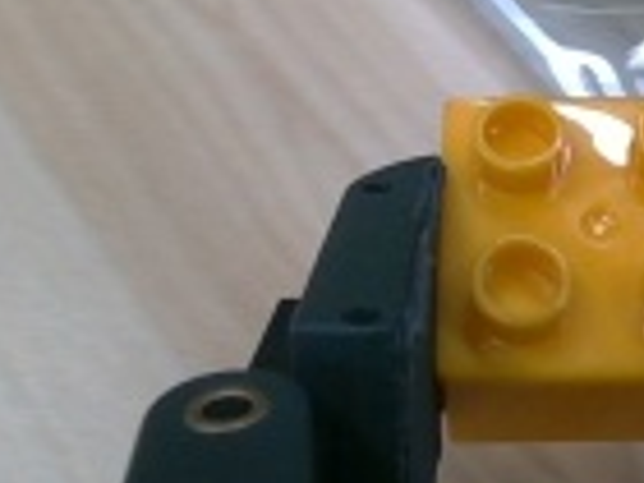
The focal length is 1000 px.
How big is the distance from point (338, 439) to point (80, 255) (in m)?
0.10

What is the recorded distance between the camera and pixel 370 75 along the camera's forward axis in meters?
0.17

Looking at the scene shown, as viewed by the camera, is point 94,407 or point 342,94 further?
point 342,94

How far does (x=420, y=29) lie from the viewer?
174mm

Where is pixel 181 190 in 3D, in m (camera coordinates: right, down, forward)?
(-0.021, -0.008, 0.163)

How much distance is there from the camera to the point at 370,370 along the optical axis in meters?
0.07

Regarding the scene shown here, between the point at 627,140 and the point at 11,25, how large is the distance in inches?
4.91

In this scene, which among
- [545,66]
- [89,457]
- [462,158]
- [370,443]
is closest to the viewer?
[370,443]

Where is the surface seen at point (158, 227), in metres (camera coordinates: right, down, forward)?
(-0.024, -0.002, 0.161)

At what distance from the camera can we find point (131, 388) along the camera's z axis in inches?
5.84

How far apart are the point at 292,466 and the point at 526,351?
0.097 feet

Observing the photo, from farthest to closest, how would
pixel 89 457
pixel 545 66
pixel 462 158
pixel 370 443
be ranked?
pixel 545 66 → pixel 89 457 → pixel 462 158 → pixel 370 443

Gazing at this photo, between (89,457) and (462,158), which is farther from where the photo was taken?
(89,457)

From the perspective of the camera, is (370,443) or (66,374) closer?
(370,443)

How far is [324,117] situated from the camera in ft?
0.55

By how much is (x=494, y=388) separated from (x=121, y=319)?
0.263ft

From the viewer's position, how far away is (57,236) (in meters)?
0.16

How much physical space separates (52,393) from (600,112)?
3.51 inches

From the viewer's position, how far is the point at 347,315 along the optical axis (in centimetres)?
7.3

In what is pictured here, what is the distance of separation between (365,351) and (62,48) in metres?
0.13

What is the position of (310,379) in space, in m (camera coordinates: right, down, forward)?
(0.000, 0.009, 0.072)

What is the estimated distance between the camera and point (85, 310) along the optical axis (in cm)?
15.5

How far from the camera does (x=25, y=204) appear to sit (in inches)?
6.50
